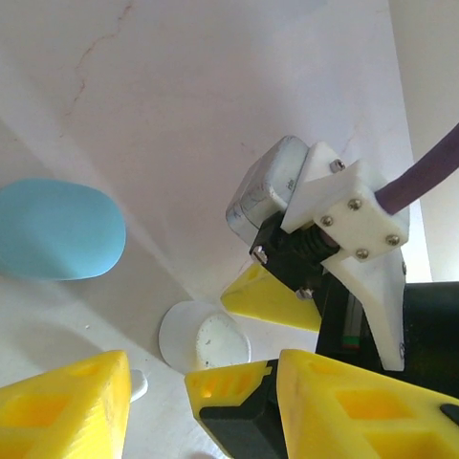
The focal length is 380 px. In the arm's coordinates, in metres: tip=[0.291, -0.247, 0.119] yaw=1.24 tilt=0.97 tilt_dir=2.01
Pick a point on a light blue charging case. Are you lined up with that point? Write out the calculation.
Light blue charging case: at (45, 229)
Where the gripper would land if lowered vertically: (36, 336)
Gap right in the picture ≈ -0.010 m (measured in the arm's xy plane; from this camera angle, the point appears right of the landing spot)
Gap up in the picture ≈ 0.044 m
Picture right, in the arm's axes = (cos(yaw), sin(yaw)) = (cos(1.24), sin(1.24)) = (0.325, 0.946)
Picture up, in the arm's axes = (-sin(yaw), cos(yaw)) = (-0.946, 0.325)
Move = gap right × picture right + gap up × picture up = -0.010 × (0.325, 0.946) + 0.044 × (-0.946, 0.325) = (-0.045, 0.005) m
Target = tip + move = (0.291, -0.247) + (-0.045, 0.005) = (0.246, -0.242) m
Distance to move = √((-0.045)² + 0.005²) = 0.045 m
Lined up (within 0.02 m)? 0.045 ≥ 0.02, so no
